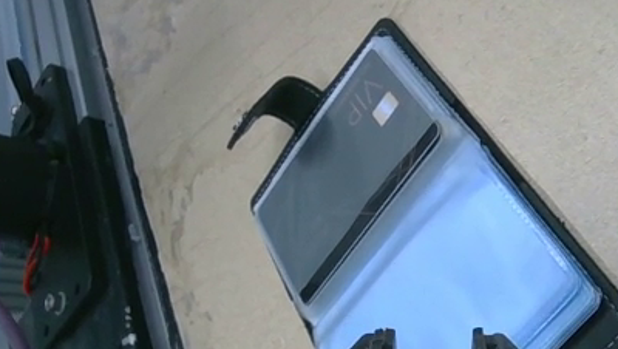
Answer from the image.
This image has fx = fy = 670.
[request] What depth would a depth sensor at the camera report for the surface at <325, 187>? Use a full sentence.
[reply] Relative to the camera, the surface at <325, 187> sits at a depth of 0.260 m.
[request] What's the depth of the surface at <255, 167> in this frame? Use a full sentence.
[reply] From the lens, the surface at <255, 167> is about 0.317 m away.
[request] Is it the case that the surface at <563, 343> is closer to the camera than the surface at <404, 45>? Return a boolean.
[reply] true
[request] What's the z-distance of the surface at <366, 249> from the camera? Use a full sentence.
[reply] The camera's distance to the surface at <366, 249> comes out to 0.237 m.
